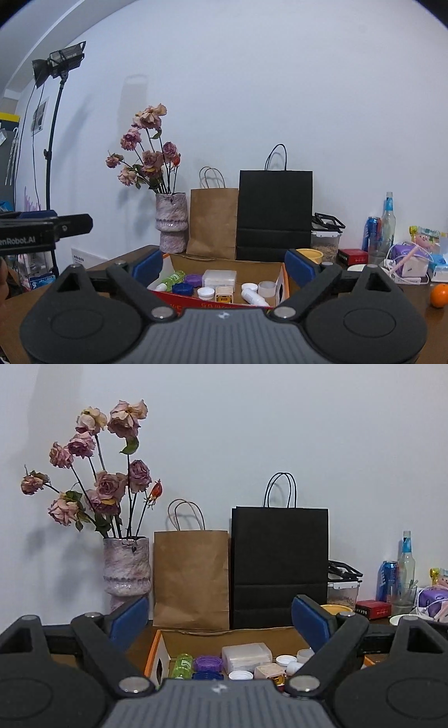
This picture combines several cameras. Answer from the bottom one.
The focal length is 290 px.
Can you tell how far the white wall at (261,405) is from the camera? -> 813 mm
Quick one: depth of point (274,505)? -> 834 mm
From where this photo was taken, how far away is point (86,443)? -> 550 mm
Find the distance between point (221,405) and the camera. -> 807 mm
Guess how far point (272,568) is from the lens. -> 735 mm
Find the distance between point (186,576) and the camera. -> 770 mm
